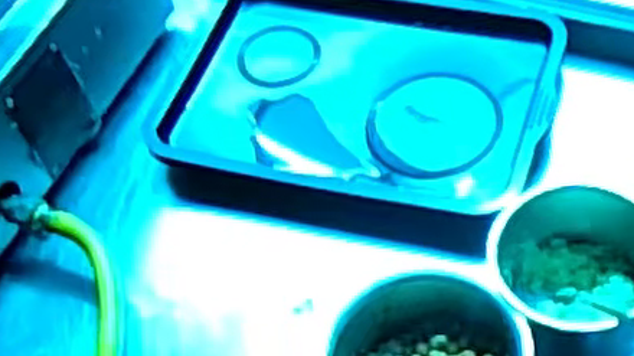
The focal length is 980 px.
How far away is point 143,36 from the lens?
2.976ft

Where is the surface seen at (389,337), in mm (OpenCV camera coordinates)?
(51, 112, 683)

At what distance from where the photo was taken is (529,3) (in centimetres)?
84.7

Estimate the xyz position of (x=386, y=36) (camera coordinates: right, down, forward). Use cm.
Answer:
(6.3, -12.4, 87.3)

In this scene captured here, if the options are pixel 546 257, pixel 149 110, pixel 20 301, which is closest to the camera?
pixel 546 257

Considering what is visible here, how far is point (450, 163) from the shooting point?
776 mm

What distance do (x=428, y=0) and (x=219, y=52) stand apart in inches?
7.43

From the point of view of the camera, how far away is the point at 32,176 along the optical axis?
80.1 cm

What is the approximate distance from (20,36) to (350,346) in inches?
14.08

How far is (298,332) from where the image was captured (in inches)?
32.77

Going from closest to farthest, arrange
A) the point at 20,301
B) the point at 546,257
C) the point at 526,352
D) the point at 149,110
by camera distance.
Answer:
the point at 526,352, the point at 546,257, the point at 20,301, the point at 149,110

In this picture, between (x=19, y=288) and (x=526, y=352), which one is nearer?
(x=526, y=352)

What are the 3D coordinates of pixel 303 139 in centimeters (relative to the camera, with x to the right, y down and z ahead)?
(-0.9, -3.1, 81.0)

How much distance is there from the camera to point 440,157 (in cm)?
78.0

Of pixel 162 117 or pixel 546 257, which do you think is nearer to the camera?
pixel 546 257

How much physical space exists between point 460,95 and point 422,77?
4.1 centimetres

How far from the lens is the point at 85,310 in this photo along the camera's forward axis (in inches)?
29.70

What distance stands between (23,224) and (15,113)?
82 mm

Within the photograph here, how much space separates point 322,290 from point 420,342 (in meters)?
0.188

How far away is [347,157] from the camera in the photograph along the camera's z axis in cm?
79.4

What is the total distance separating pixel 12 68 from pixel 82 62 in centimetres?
8.1

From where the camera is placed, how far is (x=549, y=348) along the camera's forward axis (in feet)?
2.157

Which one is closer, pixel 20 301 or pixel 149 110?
pixel 20 301
